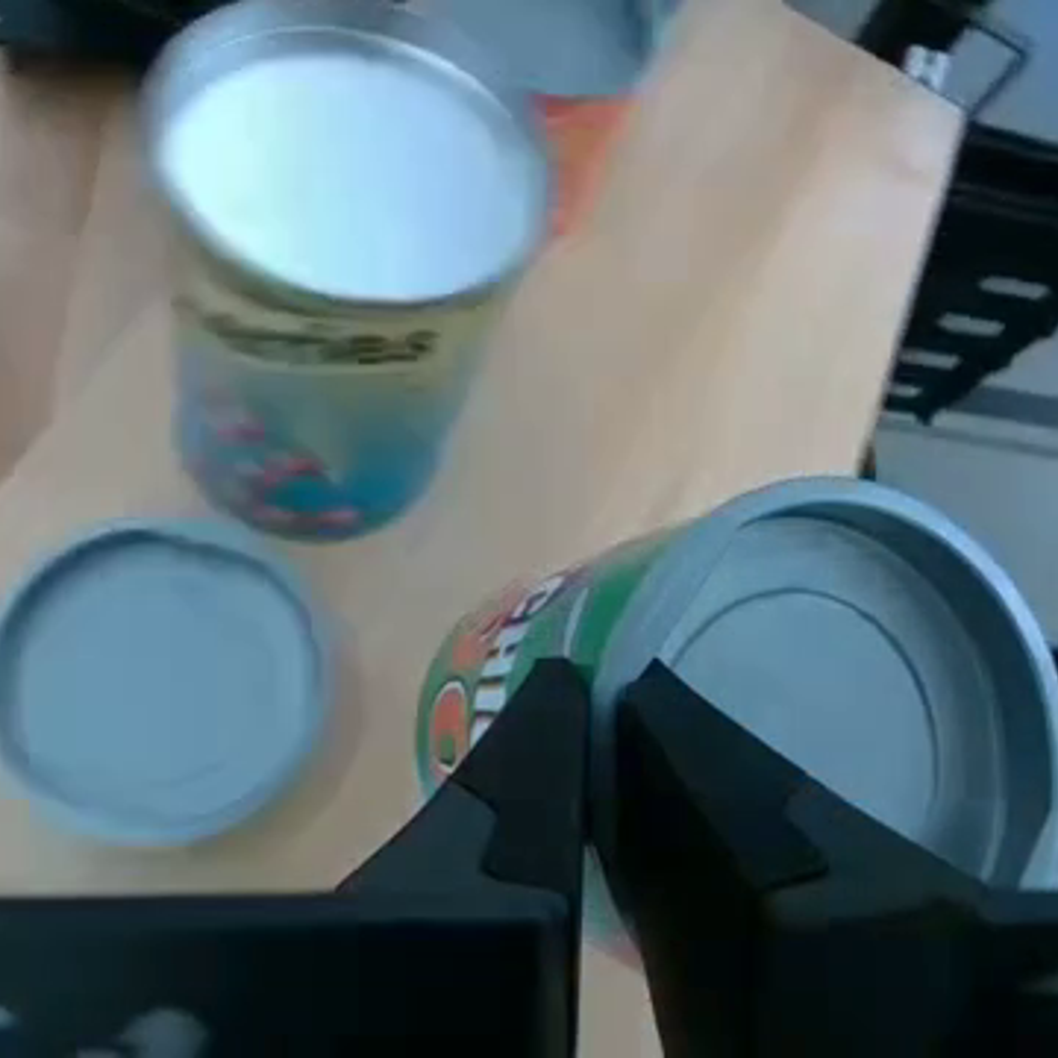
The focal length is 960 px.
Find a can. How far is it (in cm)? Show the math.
Position in the image: (345, 148)
Opposite edges: (182, 280), (536, 245)
Apparent size = √((536 - 182)² + (280 - 245)²) = 356 px
Real size ≈ 5.7 cm
Depth = focal length · real size / apparent size = 960 · 5.7 / 356 = 15.4 cm
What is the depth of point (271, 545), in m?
0.222
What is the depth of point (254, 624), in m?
0.185
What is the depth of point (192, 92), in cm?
14.9
